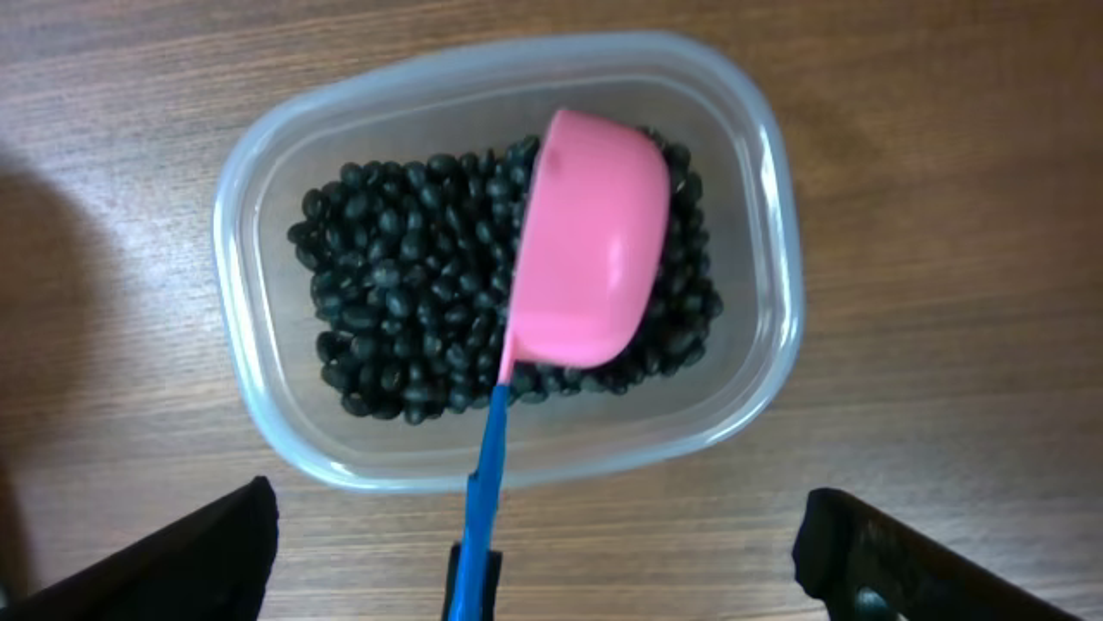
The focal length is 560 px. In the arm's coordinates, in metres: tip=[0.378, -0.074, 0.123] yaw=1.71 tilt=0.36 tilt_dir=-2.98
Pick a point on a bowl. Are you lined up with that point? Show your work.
Bowl: pixel (457, 100)
Going straight down, the gripper lands at: (549, 389)
Error right in the image ≈ -0.026 m
Error up in the image ≈ 0.087 m
Image right, in the arm's axes = (cos(yaw), sin(yaw)) = (cos(1.71), sin(1.71)) = (-0.139, 0.990)
Image up, in the arm's axes = (-sin(yaw), cos(yaw)) = (-0.990, -0.139)
Move = error right × image right + error up × image up = -0.026 × (-0.139, 0.990) + 0.087 × (-0.990, -0.139) = (-0.083, -0.038) m
New position = tip + move = (0.378, -0.074) + (-0.083, -0.038) = (0.295, -0.112) m
Length of the move = √((-0.083)² + (-0.038)²) = 0.091 m
Lined up (within 0.02 m)? 0.091 ≥ 0.02, so no
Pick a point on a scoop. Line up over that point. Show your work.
Scoop: pixel (598, 197)
Going straight down, the gripper lands at: (549, 389)
Error right in the image ≈ 0.012 m
Error up in the image ≈ 0.059 m
Image right, in the arm's axes = (cos(yaw), sin(yaw)) = (cos(1.71), sin(1.71)) = (-0.139, 0.990)
Image up, in the arm's axes = (-sin(yaw), cos(yaw)) = (-0.990, -0.139)
Move = error right × image right + error up × image up = 0.012 × (-0.139, 0.990) + 0.059 × (-0.990, -0.139) = (-0.060, 0.004) m
New position = tip + move = (0.378, -0.074) + (-0.060, 0.004) = (0.318, -0.070) m
Length of the move = √((-0.060)² + 0.004²) = 0.060 m
Lined up already (within 0.02 m)? 0.060 ≥ 0.02, so no
